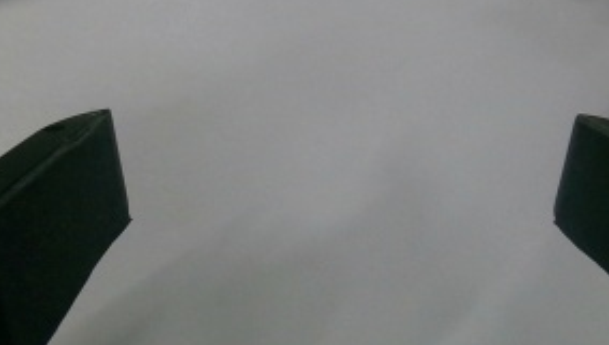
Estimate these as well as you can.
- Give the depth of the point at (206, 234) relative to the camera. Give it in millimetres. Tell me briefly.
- I'd say 129 millimetres.
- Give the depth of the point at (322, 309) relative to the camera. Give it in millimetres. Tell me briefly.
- I'd say 124 millimetres.
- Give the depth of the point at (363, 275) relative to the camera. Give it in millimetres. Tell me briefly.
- I'd say 131 millimetres.
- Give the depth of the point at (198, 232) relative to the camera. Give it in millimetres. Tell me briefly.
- I'd say 129 millimetres.
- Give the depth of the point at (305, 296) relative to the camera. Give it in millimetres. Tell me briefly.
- I'd say 125 millimetres.
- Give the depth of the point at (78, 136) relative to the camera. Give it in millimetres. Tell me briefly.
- I'd say 77 millimetres.
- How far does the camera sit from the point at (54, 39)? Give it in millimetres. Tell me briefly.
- 158 millimetres, roughly.
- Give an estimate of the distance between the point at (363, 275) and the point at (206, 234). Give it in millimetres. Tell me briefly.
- Around 45 millimetres, point to point.
